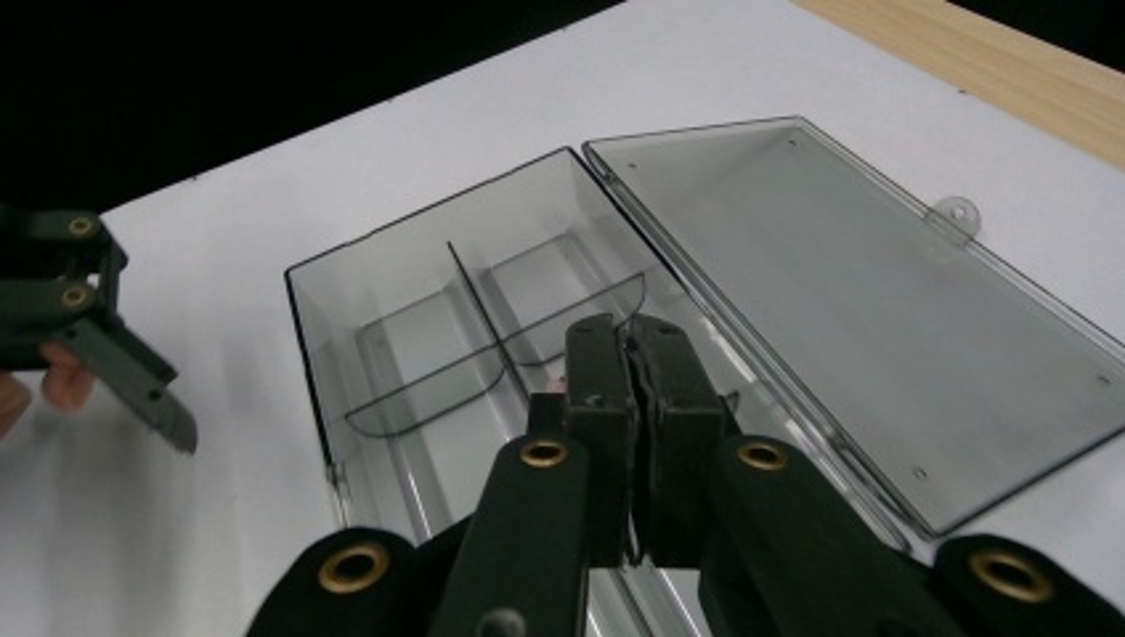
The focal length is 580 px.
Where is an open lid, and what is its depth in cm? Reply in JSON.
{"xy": [850, 306], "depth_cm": 22.1}
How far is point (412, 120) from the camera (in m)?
0.350
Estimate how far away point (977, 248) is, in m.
0.226
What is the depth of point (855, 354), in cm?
20.9
